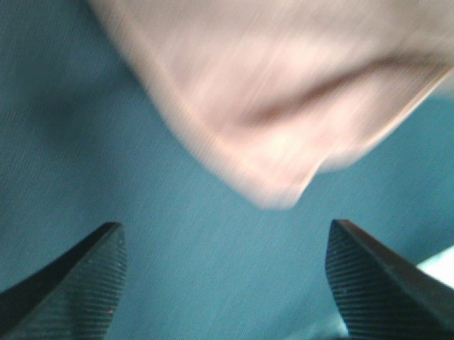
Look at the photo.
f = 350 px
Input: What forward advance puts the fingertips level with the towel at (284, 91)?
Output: Roughly 17.0 centimeters.
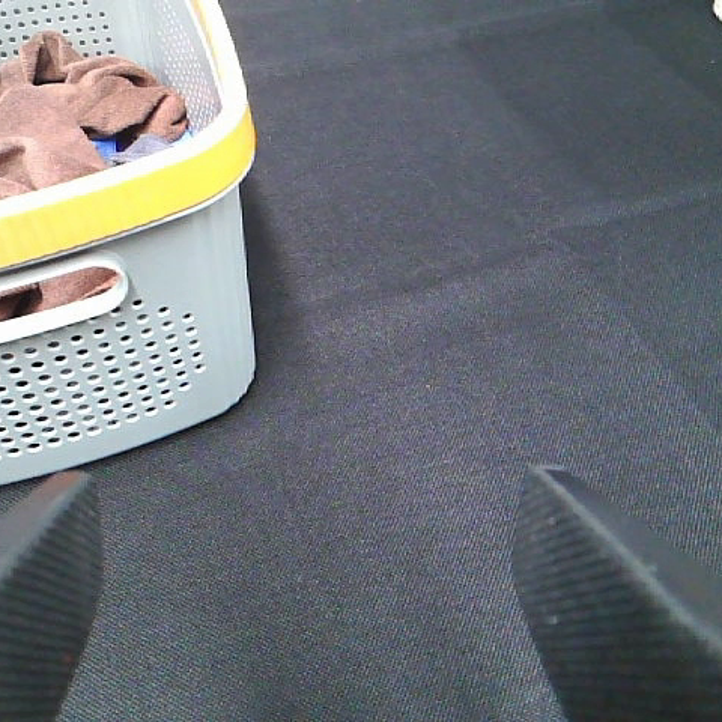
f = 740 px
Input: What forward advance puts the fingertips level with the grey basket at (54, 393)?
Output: Roughly 22.0 centimeters.
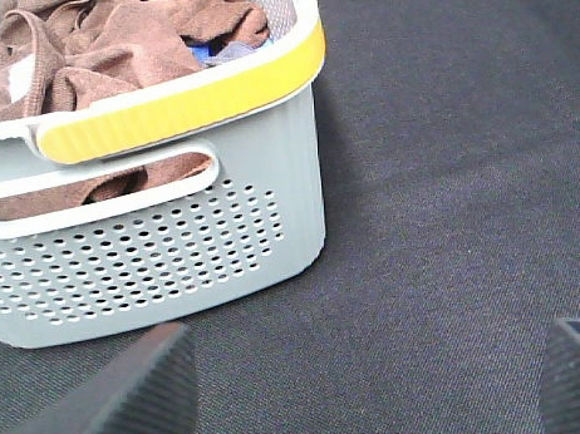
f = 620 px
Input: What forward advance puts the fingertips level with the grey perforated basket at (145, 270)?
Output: Roughly 22.3 centimeters.
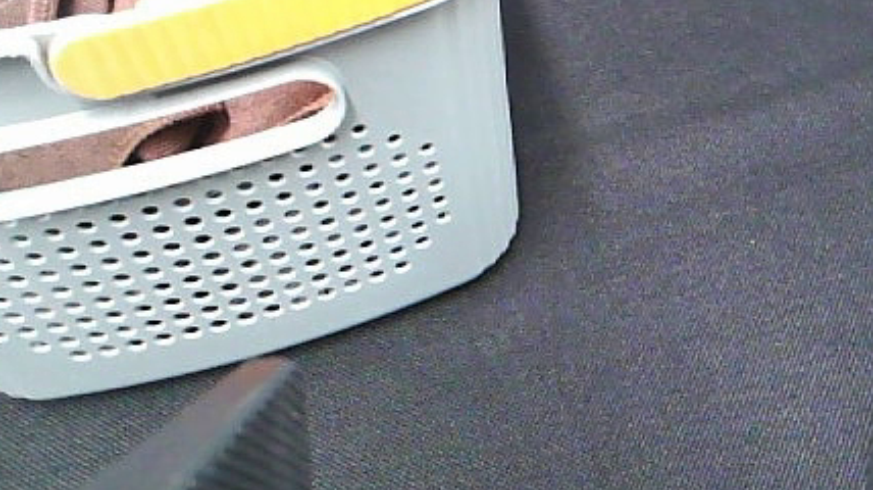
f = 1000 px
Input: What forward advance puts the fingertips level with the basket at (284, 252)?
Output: Roughly 22.6 centimeters.
